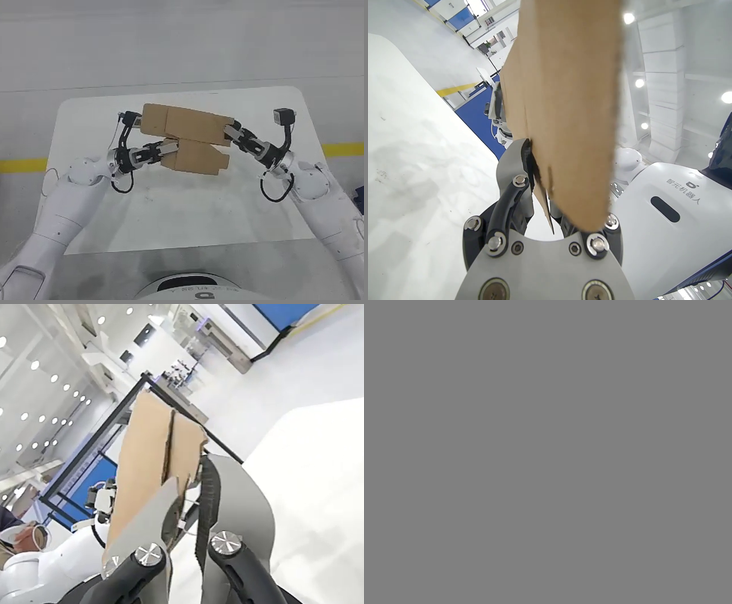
Report the depth value at the point at (280, 581). (Unit: m) A rough figure will do. Format: JSON
=> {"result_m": 0.4}
distance camera the point at (157, 511)
(Unit: m) A rough figure will do. Format: JSON
=> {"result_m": 0.1}
Judging by depth only, is the point at (89, 411) nearer to the viewer than the point at (30, 308)? Format: JSON
=> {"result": false}
So how far away from us is the point at (287, 386) in this picture (m)? A rough figure will do. Format: JSON
=> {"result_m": 3.0}
